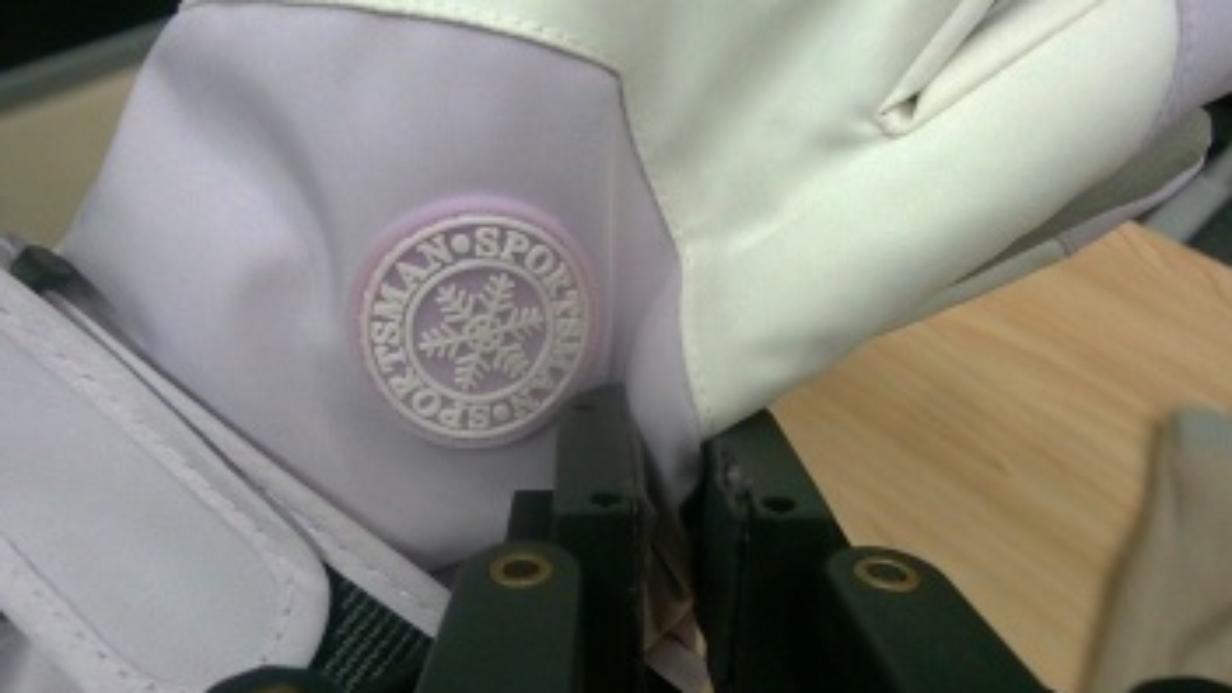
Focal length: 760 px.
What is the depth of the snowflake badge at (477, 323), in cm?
8.8
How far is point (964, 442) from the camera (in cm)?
30.3
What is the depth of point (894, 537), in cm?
27.7
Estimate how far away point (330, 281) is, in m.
0.087
